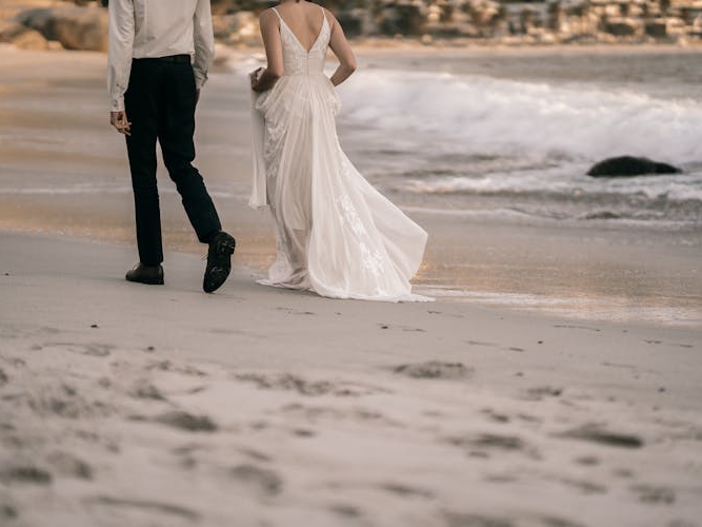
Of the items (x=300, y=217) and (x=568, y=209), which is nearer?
(x=300, y=217)

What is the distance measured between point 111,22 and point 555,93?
80.4 ft

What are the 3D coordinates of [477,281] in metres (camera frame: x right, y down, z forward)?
(0.69, 0.10, 7.43)

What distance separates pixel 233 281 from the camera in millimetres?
6789

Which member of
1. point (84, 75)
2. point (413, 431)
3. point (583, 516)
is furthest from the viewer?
point (84, 75)

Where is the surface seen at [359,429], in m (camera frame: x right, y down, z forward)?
(0.02, 0.45, 3.69)

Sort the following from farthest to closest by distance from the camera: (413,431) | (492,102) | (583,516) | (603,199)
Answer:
(492,102)
(603,199)
(413,431)
(583,516)

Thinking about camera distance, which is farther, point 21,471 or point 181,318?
point 181,318

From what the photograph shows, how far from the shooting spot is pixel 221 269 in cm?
603

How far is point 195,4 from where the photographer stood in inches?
241

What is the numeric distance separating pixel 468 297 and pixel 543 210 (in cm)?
460

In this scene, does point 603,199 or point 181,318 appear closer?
point 181,318

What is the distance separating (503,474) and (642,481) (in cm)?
35

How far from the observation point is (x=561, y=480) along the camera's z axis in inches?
132

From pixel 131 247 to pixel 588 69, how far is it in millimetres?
63042

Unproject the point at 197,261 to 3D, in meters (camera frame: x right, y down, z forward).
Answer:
(-0.86, -0.01, 7.56)

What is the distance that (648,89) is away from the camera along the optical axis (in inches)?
1884

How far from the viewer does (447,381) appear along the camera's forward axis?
169 inches

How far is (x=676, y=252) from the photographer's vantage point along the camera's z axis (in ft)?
29.6

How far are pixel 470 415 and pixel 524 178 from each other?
34.4ft

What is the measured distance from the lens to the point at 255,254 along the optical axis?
8137mm

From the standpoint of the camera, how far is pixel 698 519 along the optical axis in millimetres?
3160

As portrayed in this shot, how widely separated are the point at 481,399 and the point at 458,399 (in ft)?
0.23
